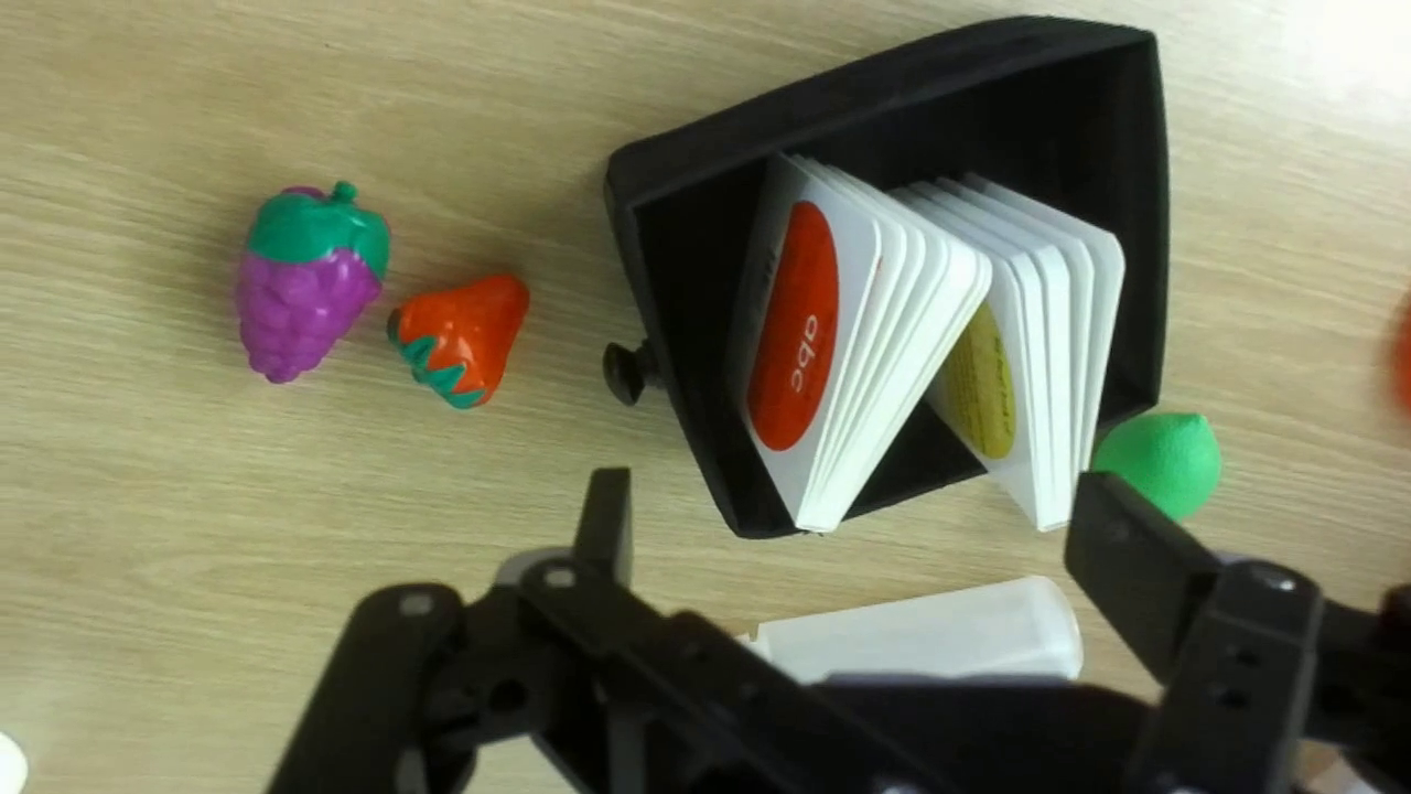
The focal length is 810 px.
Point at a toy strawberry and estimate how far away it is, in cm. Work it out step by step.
Position in the image: (462, 336)
Endpoints: (451, 288), (484, 403)
Span in the image = sqrt((484 - 451)**2 + (403 - 288)**2) = 120 px
Physical span ~ 4.2 cm
Depth = focal length * physical span / span in the image = 810 * 4.2 / 120 = 28.4 cm
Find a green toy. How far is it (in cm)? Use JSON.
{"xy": [1162, 461], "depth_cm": 35.4}
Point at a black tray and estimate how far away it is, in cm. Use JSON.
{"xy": [883, 83], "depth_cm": 25.1}
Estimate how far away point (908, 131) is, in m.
0.302
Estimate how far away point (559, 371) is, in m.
0.332
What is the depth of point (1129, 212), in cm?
27.3
